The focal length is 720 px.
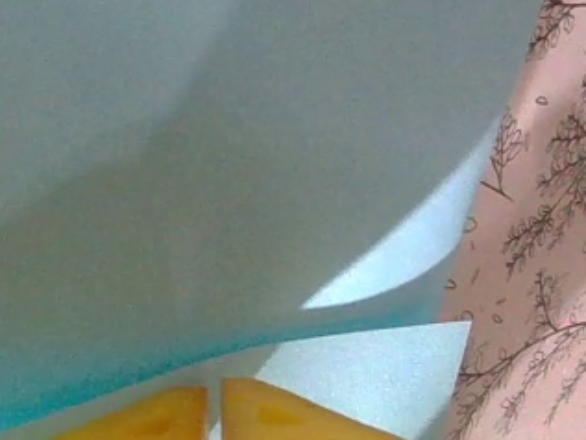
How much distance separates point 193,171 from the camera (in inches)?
3.27

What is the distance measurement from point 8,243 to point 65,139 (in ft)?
0.039

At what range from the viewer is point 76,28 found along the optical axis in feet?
0.217

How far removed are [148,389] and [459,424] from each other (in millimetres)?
98

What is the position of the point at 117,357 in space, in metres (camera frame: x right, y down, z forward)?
(-0.021, 0.016, 0.086)

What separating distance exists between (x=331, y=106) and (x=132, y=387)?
0.044 meters

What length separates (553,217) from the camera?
164 mm

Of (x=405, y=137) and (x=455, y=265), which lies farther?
(x=455, y=265)

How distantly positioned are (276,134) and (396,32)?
0.079 feet

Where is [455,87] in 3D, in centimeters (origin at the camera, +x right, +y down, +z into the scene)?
(2.5, -2.1, 11.5)

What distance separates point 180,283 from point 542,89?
85 mm

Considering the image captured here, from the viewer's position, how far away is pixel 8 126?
6.5cm

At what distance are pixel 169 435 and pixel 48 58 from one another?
41 mm

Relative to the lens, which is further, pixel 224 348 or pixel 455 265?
pixel 455 265

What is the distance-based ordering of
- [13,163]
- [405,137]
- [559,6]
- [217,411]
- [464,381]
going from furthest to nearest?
[464,381] > [559,6] > [405,137] > [217,411] > [13,163]

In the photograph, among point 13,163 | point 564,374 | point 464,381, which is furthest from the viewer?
point 564,374

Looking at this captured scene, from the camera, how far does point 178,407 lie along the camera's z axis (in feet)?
0.273

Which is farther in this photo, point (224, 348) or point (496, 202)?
point (496, 202)

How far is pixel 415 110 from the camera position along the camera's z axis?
0.109m

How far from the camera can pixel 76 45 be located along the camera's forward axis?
67mm

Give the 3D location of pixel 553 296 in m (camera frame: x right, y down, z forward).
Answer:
(0.061, 0.018, 0.181)

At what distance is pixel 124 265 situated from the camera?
0.267 ft

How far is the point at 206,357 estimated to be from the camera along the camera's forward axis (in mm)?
97
